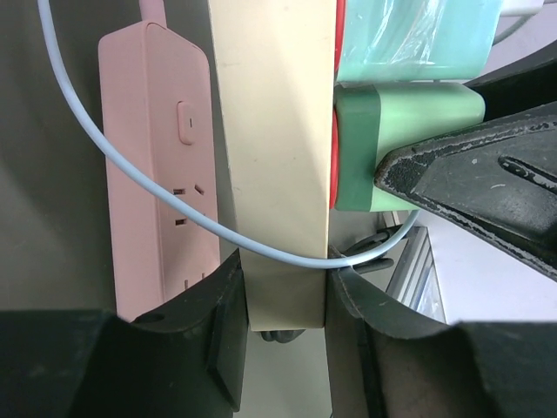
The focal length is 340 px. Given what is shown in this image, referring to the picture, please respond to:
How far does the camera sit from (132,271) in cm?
13.4

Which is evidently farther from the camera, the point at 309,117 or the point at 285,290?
the point at 285,290

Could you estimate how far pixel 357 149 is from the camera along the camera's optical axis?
0.108 metres

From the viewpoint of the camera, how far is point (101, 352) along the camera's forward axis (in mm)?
38

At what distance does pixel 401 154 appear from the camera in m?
0.104

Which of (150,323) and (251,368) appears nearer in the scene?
(150,323)

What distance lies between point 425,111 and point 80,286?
0.484 feet

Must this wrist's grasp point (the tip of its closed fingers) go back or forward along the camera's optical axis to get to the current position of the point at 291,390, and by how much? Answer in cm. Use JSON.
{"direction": "forward", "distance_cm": 11.3}

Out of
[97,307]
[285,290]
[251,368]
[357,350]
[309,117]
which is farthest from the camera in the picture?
[251,368]

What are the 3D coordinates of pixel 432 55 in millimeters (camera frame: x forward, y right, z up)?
(95, 42, 43)

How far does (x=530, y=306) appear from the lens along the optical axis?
549 millimetres

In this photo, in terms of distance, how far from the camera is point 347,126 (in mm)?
104

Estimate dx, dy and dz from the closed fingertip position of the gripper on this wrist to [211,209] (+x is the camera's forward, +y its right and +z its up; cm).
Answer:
(0.8, -3.4, 1.9)

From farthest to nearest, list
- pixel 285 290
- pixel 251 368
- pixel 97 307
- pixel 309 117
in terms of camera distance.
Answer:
pixel 251 368 → pixel 97 307 → pixel 285 290 → pixel 309 117

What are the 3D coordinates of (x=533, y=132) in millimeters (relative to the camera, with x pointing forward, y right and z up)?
(96, 71, 22)

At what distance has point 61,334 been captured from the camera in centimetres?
3.3

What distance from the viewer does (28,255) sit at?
0.127m

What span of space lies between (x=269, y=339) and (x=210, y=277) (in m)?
0.149

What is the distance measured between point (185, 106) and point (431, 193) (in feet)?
0.332

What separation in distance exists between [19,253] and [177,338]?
0.108 metres

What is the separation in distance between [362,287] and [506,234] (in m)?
0.057

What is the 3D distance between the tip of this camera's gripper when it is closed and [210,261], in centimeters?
3.5

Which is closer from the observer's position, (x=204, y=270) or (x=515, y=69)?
(x=515, y=69)

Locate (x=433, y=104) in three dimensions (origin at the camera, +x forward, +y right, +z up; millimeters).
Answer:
(102, 46, 32)

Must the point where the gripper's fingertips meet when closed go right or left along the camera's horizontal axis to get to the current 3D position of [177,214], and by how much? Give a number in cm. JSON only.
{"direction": "left", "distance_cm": 4.5}

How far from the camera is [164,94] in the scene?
0.441 feet

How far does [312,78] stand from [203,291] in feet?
0.208
